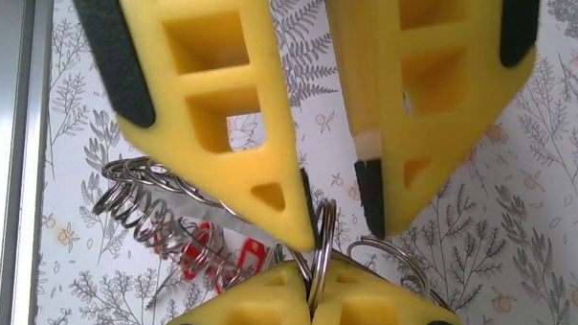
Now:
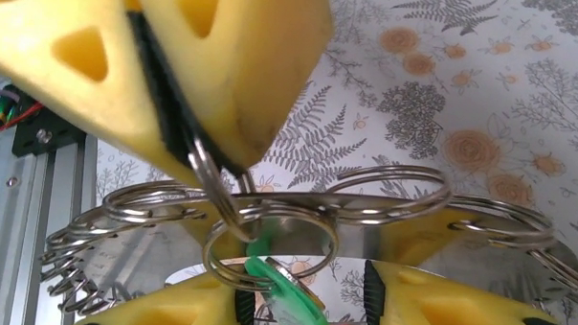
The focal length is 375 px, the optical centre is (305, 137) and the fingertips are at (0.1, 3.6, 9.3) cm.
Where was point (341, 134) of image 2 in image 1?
[325, 53]
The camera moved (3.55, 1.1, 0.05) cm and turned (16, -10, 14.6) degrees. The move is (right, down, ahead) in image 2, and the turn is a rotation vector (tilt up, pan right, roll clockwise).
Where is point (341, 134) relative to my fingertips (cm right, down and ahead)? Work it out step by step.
Same point in image 1: (325, 53)
Lens distortion: small
Corrected for the turn = (325, 53) rotated by (-16, 10, -14.6) degrees = (382, 147)
Parallax in x = 382 - 341 = 41 px
Pixels from centre = 382 - 305 = 77 px
Depth = (focal length × move right - pixels from centre × move ahead) / parallax = (375 × 3.55 - 77 × 0.05) / 41 = (1331.25 - 3.85) / 41 = 1327.4 / 41 = 32.4 cm
Right of the camera = (x - centre x) × depth / focal length = (341 - 305) × 32.4 / 375 = 3.1 cm
Down from the camera = (y - centre y) × depth / focal length = (134 - 137) × 32.4 / 375 = -0.3 cm
From the fingertips = (right, down, depth) - fingertips = (3.1, -0.3, 32.4) - (0.1, 3.6, 9.3) = (3.0, -3.9, 23.1) cm
Between the fingers? no
